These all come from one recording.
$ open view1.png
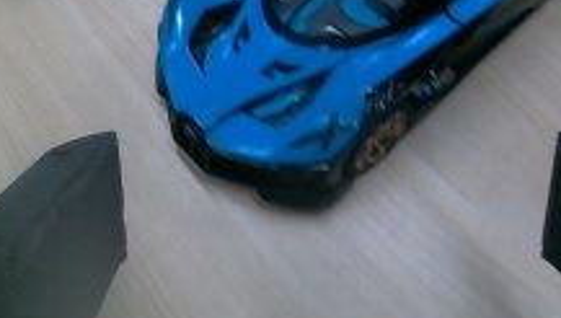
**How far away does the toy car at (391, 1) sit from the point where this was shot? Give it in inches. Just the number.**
5.1

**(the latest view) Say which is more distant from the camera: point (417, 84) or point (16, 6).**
point (16, 6)

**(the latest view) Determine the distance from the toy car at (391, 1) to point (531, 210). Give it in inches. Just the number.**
2.3

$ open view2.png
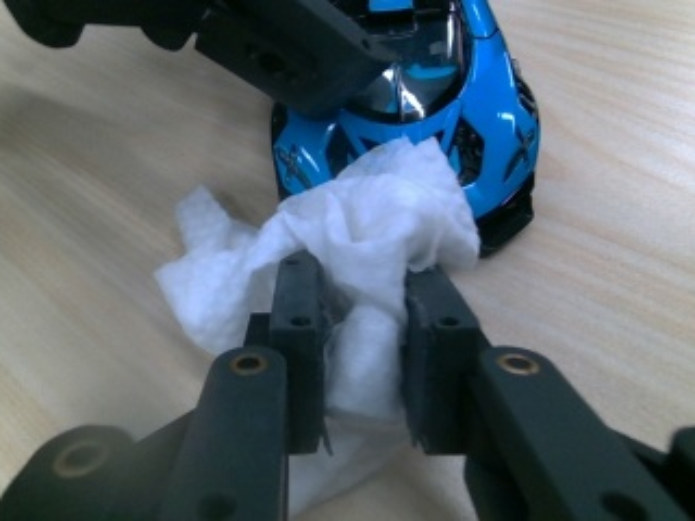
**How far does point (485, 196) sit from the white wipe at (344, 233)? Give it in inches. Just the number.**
1.8

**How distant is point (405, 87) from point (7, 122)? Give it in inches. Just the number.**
5.5

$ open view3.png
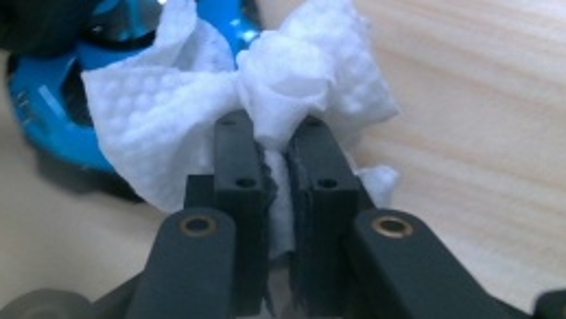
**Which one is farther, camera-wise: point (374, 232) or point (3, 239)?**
point (3, 239)

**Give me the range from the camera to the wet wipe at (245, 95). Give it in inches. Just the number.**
3.3

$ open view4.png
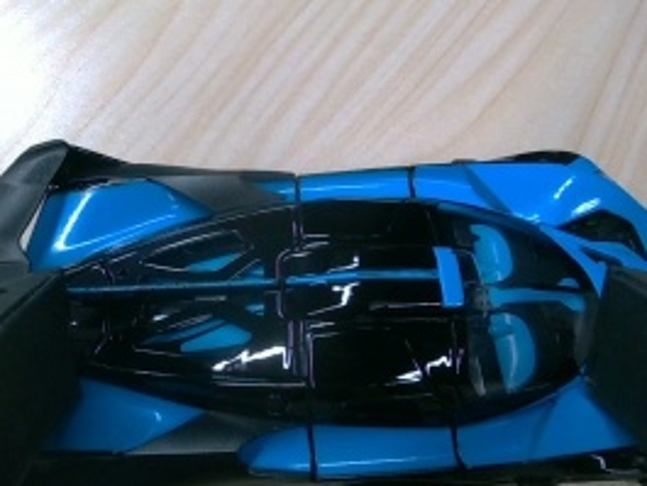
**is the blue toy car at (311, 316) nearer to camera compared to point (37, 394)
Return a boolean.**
False

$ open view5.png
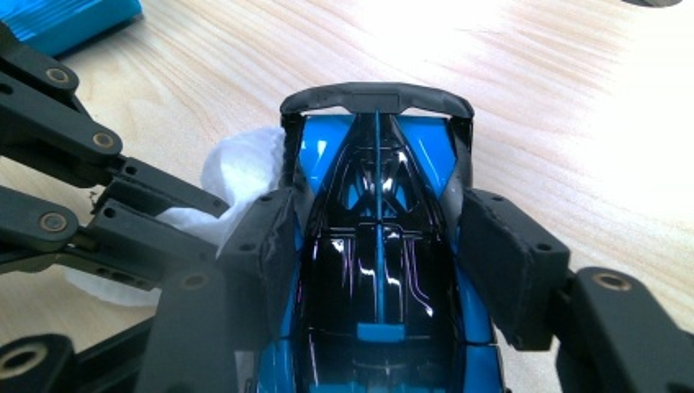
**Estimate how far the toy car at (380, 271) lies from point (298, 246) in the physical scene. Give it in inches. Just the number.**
0.9

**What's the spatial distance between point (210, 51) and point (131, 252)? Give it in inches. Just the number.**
5.5

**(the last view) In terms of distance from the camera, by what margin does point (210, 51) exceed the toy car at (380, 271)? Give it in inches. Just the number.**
4.5

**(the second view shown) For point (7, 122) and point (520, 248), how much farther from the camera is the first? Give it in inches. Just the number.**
1.2

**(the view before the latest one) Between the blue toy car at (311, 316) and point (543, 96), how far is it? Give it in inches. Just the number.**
4.4

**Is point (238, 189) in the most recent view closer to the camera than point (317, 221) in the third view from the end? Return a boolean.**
False

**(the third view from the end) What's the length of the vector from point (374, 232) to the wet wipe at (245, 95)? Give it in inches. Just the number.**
1.3

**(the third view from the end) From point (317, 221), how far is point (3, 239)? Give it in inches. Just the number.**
3.6

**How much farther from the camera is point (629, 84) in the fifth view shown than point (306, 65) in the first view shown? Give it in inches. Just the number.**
1.8

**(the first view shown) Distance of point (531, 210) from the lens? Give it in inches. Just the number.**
5.1

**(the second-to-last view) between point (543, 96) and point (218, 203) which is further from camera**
point (543, 96)

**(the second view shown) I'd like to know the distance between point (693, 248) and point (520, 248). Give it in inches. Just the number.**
1.7

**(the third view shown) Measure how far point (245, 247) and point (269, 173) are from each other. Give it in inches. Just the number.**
0.6

